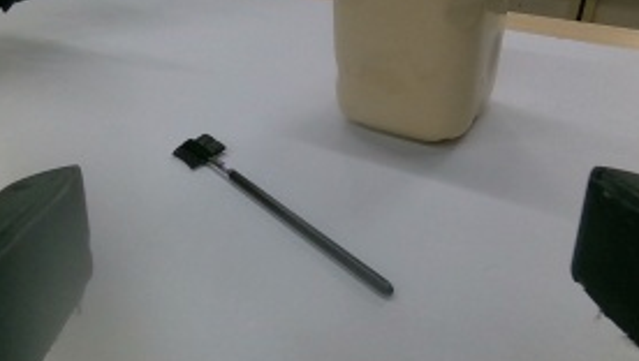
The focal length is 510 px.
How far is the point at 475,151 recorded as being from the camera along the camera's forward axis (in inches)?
11.60

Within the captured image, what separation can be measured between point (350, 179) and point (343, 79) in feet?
0.209

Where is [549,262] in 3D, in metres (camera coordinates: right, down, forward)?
(0.099, 0.035, 0.227)

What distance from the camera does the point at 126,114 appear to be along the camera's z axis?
34.7 centimetres

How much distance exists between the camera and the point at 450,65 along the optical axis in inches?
10.36

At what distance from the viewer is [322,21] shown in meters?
0.475

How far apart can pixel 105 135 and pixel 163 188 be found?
8.1 cm

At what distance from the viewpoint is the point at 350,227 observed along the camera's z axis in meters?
0.249

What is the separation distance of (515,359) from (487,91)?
17.1 centimetres

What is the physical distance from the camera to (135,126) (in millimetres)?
335

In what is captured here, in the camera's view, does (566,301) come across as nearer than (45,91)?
Yes

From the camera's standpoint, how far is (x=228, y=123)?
13.06 inches

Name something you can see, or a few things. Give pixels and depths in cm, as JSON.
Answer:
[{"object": "black brush", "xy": [285, 214], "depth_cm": 25.4}]

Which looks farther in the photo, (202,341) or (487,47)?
(487,47)

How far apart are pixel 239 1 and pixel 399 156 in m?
0.335

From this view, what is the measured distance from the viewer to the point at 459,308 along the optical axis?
209mm

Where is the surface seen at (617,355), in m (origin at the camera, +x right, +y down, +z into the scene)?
(0.106, 0.062, 0.191)

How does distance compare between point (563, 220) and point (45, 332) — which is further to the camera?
point (563, 220)
